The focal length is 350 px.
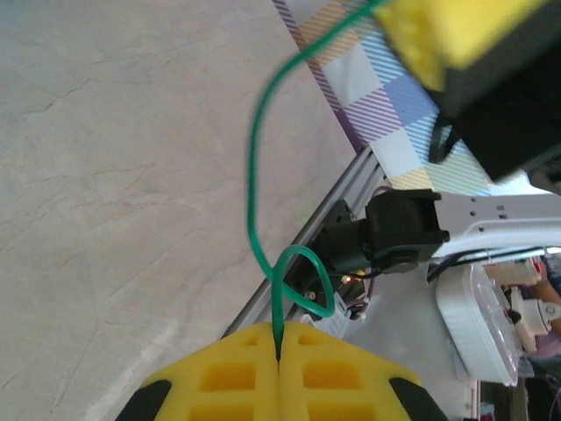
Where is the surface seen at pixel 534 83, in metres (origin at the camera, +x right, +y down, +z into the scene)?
(0.089, -0.044, 0.117)

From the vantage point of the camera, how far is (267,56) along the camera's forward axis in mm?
510

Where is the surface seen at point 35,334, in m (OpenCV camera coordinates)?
(-0.148, 0.076, 0.211)

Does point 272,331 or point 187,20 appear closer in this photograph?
point 272,331

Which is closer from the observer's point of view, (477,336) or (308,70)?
(308,70)

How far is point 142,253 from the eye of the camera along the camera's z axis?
277 mm

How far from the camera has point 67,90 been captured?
0.887ft

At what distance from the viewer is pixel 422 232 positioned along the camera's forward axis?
1.173 feet

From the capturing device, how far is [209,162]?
0.36 metres

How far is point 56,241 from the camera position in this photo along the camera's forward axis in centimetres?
23.4

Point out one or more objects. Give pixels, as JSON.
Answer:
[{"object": "green cable", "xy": [254, 175]}]

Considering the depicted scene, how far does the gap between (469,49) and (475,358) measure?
0.77m

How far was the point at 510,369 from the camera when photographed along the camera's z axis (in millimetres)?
666

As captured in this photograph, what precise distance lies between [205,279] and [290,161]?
0.22 meters

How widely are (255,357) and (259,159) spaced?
1.199 feet

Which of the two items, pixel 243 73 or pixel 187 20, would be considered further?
pixel 243 73

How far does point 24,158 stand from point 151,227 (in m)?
0.10

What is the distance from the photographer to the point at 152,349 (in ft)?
0.86
